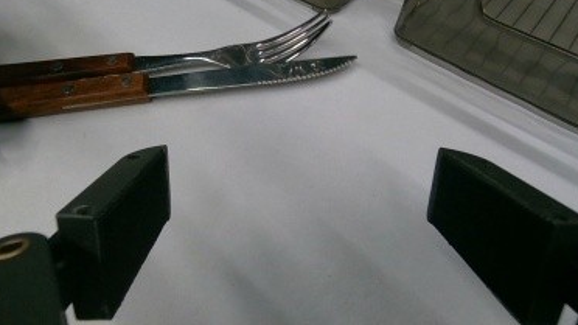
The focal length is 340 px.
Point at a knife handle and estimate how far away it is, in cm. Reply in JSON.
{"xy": [17, 103], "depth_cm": 15.4}
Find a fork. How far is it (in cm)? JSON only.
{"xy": [280, 48], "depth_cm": 18.4}
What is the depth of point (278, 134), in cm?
15.5
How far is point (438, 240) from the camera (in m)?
0.125
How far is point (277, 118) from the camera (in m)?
0.160
